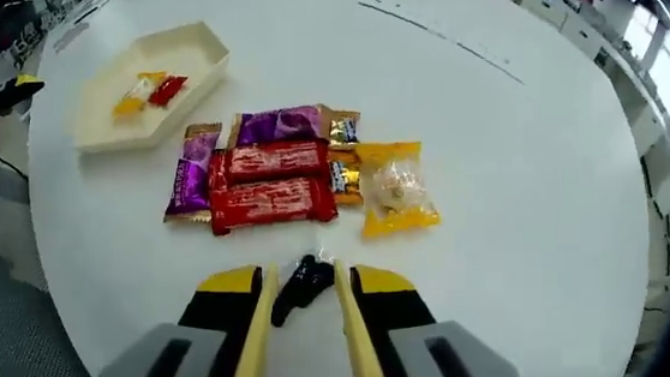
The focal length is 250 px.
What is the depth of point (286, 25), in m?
0.319
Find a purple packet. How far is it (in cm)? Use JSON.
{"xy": [187, 203], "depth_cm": 16.3}
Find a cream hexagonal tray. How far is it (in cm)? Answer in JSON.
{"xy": [187, 49], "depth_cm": 28.8}
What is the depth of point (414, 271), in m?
0.145
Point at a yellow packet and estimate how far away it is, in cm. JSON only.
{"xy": [399, 205], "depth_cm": 15.6}
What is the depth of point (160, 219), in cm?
17.0
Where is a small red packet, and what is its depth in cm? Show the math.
Location: (283, 160)
Opposite edges: (226, 165), (325, 156)
Apparent span = √((325 - 226)² + (165 - 156)²) = 99 px
True span ≈ 7.3 cm
Depth = focal length × true span / apparent span = 250 × 7.3 / 99 = 18.4 cm
